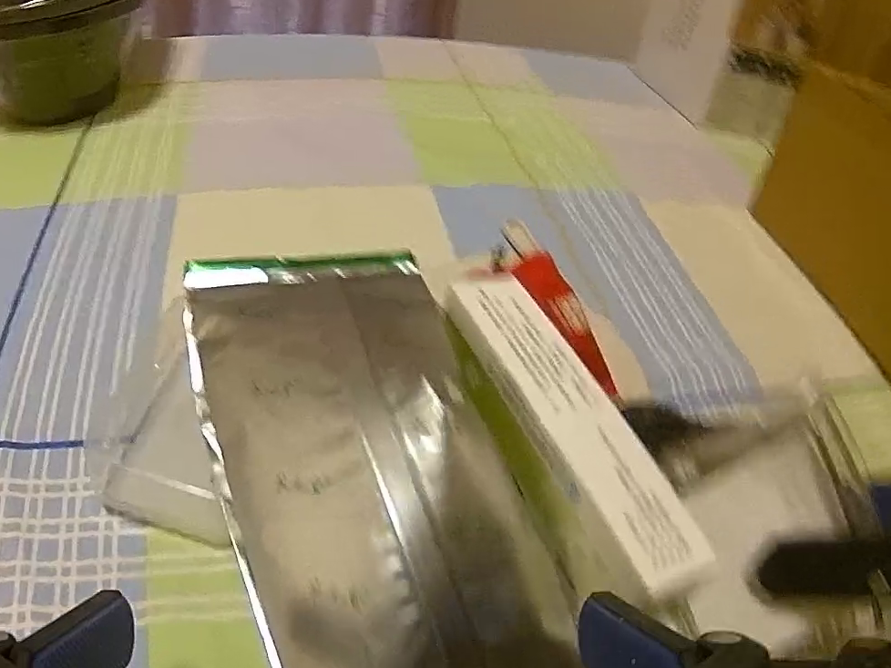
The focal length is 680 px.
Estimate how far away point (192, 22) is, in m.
1.217
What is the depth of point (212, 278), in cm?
22.6
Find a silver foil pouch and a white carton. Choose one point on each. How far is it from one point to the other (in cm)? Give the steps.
Silver foil pouch: pixel (413, 602), depth: about 16.6 cm
White carton: pixel (620, 533), depth: about 15.6 cm
Gap across the image: about 5.3 cm
Depth gap = 16.6 - 15.6 = 1.0 cm
Distance = sqrt(gap across the image^2 + depth gap^2) = sqrt(5.3^2 + 1.0^2) = 5.4 cm
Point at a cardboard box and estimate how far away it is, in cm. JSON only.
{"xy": [736, 18], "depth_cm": 42.6}
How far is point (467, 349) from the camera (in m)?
0.206
